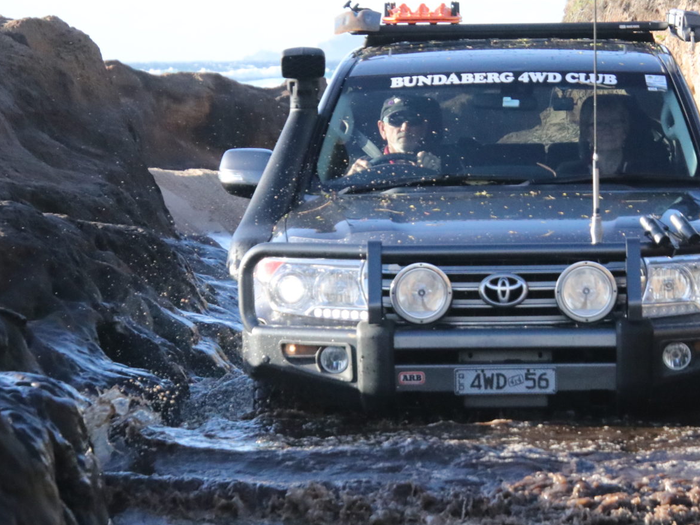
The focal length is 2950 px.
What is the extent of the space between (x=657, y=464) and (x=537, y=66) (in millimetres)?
3715

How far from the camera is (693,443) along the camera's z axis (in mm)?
10675

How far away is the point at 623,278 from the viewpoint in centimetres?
1073

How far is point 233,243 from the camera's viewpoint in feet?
38.5

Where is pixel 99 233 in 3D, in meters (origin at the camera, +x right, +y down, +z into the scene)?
(-1.72, -0.20, 20.31)

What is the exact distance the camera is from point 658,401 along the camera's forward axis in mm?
10883

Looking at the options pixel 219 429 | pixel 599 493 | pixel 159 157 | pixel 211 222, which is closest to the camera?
pixel 599 493

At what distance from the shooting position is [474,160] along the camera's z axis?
1285 centimetres

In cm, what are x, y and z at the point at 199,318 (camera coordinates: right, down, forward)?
(-105, 39, 2053)

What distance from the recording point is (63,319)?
49.3ft

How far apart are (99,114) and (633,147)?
23455 mm

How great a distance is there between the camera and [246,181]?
13.3 m

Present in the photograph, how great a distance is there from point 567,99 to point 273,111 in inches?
2219

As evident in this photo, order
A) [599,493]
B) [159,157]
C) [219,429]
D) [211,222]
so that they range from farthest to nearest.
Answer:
[159,157] > [211,222] > [219,429] > [599,493]

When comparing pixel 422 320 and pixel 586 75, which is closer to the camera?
pixel 422 320

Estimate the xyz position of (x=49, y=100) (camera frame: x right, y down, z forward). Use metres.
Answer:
(-3.41, -1.83, 33.66)

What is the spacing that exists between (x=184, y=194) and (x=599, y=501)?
39.8 meters

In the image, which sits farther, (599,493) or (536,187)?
(536,187)

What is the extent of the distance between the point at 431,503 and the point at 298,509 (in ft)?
1.51

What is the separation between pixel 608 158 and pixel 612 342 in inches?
92.8

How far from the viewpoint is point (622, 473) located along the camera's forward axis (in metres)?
9.99

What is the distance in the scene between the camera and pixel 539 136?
13.1 m

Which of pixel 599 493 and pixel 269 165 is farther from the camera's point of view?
pixel 269 165
